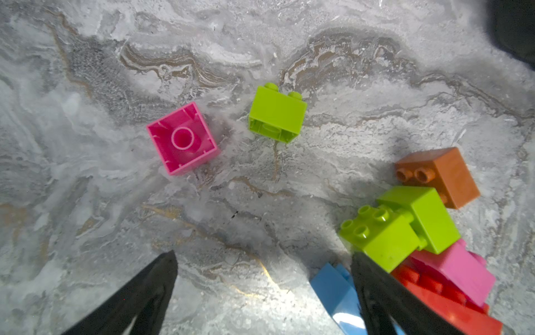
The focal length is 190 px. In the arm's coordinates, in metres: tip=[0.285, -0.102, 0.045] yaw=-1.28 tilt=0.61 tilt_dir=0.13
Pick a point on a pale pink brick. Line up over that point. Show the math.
Pale pink brick: at (460, 269)
Where the gripper would land: (257, 241)
Gap right in the picture ≈ 0.116 m
Gap up in the picture ≈ -0.010 m
Picture right, in the arm's axes = (cos(yaw), sin(yaw)) = (cos(-1.28), sin(-1.28)) = (0.287, -0.958)
Picture up, in the arm's axes = (-sin(yaw), cos(yaw)) = (0.958, 0.287)
Move = gap right * picture right + gap up * picture up = 0.116 * (0.287, -0.958) + (-0.010) * (0.958, 0.287) = (0.024, -0.114) m
New position = tip + move = (0.285, -0.102) + (0.024, -0.114) = (0.309, -0.216) m
Distance to move = sqrt(0.024^2 + (-0.114)^2) = 0.116 m
Lined up before the move (within 0.02 m)? 0.116 >= 0.02, so no
